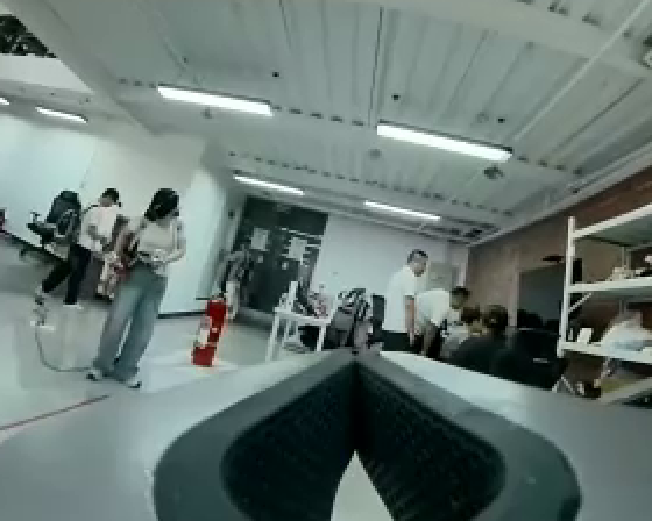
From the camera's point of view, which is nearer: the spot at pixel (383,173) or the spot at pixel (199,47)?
the spot at pixel (199,47)
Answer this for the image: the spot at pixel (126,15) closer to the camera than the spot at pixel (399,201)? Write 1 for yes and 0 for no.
1
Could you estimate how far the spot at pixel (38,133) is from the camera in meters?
roughly 4.67 metres
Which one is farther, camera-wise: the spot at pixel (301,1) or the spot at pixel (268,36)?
the spot at pixel (268,36)
